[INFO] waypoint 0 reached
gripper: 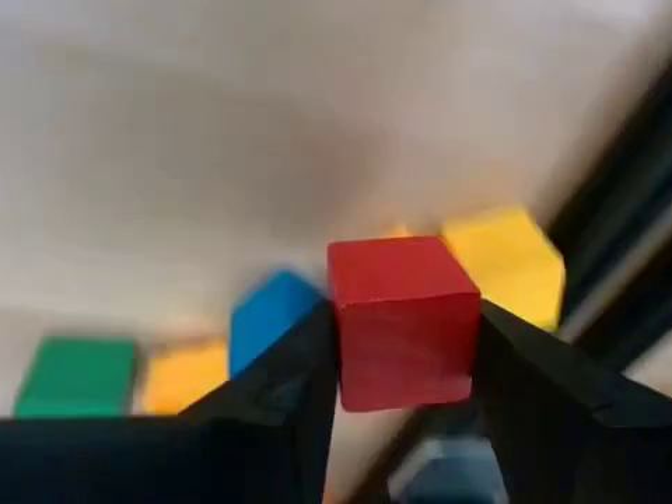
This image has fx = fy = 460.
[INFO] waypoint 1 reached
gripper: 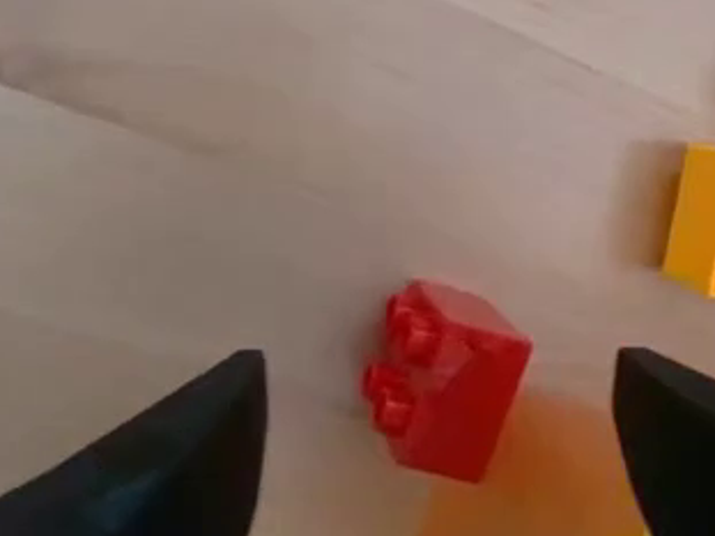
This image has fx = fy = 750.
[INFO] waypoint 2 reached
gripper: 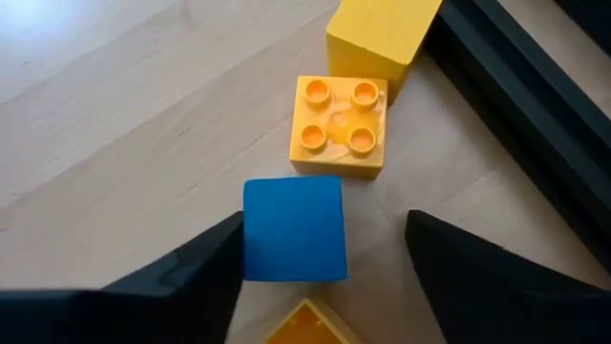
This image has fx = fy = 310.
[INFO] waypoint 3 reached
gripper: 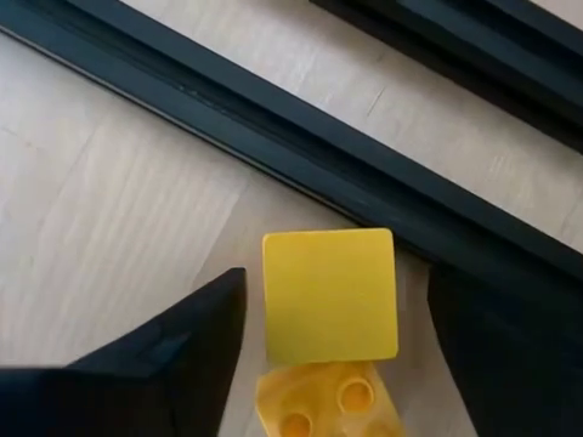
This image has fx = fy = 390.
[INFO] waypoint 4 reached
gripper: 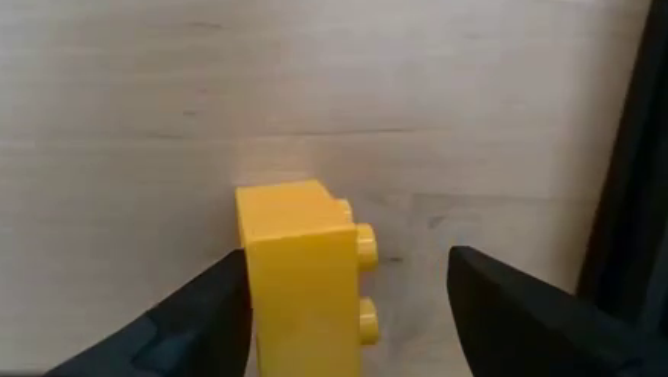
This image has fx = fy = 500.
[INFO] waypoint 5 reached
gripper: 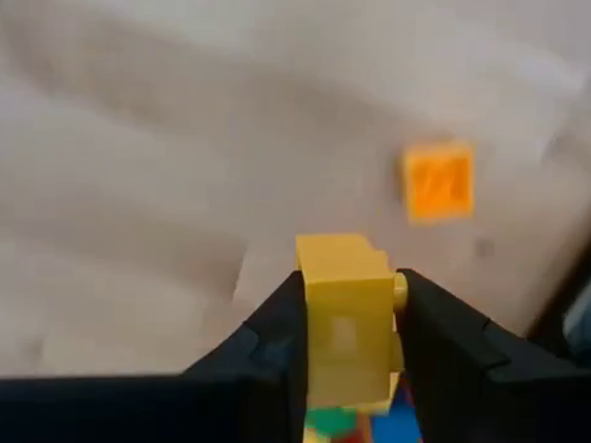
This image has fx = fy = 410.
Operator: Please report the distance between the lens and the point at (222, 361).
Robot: 6.1 centimetres
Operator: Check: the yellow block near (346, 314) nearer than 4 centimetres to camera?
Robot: No
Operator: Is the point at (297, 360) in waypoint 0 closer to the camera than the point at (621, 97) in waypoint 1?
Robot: Yes
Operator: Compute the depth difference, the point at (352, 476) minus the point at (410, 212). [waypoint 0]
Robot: 11.8 centimetres
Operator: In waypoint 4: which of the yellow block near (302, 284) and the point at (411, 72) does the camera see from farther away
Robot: The point at (411, 72)
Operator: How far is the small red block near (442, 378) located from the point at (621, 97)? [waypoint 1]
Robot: 7.9 centimetres
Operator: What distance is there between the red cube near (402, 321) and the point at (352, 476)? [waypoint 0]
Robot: 21.3 centimetres
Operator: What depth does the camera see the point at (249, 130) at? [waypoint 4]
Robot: 11.0 centimetres
